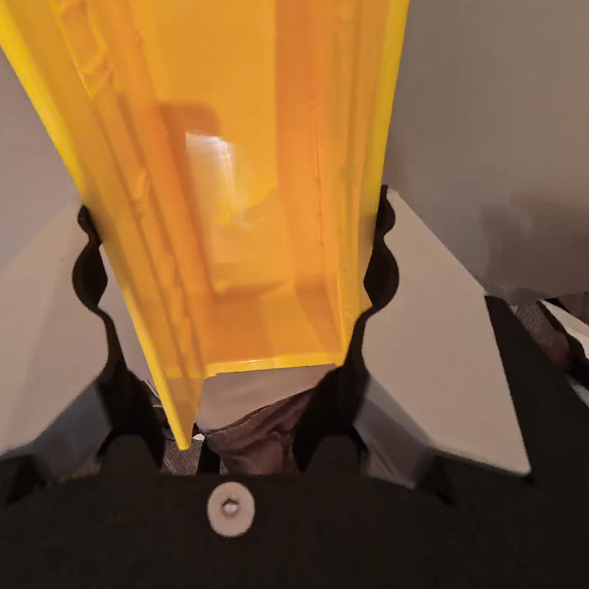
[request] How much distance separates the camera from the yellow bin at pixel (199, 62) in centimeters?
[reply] 18.2
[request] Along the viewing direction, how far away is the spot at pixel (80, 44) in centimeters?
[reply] 10.6
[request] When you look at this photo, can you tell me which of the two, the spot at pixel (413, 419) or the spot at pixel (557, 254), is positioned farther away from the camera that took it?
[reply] spot at pixel (557, 254)
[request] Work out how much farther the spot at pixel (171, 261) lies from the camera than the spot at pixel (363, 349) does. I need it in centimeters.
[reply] 10.7
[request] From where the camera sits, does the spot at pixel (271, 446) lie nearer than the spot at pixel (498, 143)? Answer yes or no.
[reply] No
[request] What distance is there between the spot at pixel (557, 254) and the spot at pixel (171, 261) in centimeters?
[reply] 41.4
